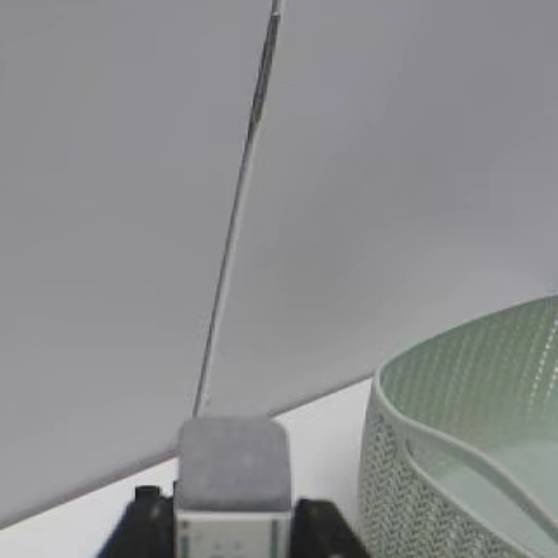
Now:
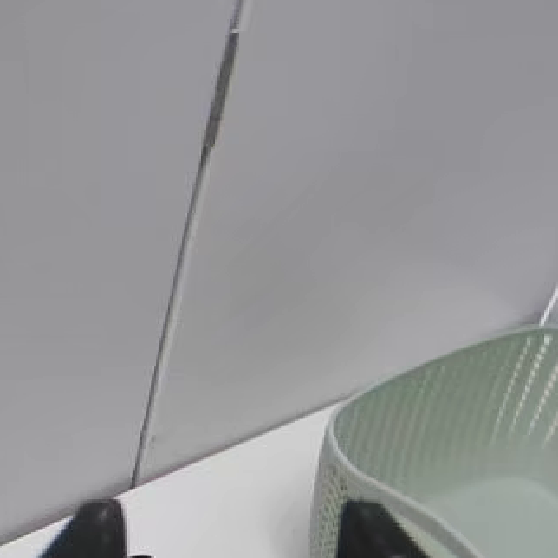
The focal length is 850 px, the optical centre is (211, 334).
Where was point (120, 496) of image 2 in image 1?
[174, 460]
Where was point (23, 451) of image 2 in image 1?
[86, 411]
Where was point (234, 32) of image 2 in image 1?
[275, 14]
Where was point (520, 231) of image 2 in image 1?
[551, 207]
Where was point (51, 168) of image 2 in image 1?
[116, 138]
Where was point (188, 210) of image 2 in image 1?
[237, 180]
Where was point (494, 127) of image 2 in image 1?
[524, 102]
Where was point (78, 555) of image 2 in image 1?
on the gripper
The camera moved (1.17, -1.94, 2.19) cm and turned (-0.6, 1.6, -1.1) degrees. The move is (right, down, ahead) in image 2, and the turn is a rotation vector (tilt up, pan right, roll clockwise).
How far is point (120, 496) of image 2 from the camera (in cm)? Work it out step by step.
In image 1: (174, 460)
Lens distortion: small
With the camera's turn undone = (174, 460) rotated by (0.6, -1.6, 1.1) degrees = (148, 450)
Shift in y = 450 - 496 = -46 px
Pixels from centre = 450 - 334 = 116 px
Depth = (focal length * move down - pixels from centre * move ahead) / shift = (850 * (-1.94) - 116 * 2.19) / (-46) = (-1649 - 254.04) / (-46) = -1903.04 / (-46) = 41.4 cm
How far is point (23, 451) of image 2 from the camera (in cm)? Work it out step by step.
In image 1: (86, 411)
Lens distortion: small
With the camera's turn undone = (86, 411) rotated by (0.6, -1.6, 1.1) degrees = (60, 400)
Shift in y = 400 - 451 = -51 px
Pixels from centre = 400 - 334 = 66 px
Depth = (focal length * move down - pixels from centre * move ahead) / shift = (850 * (-1.94) - 66 * 2.19) / (-51) = (-1649 - 144.54) / (-51) = -1793.54 / (-51) = 35.2 cm
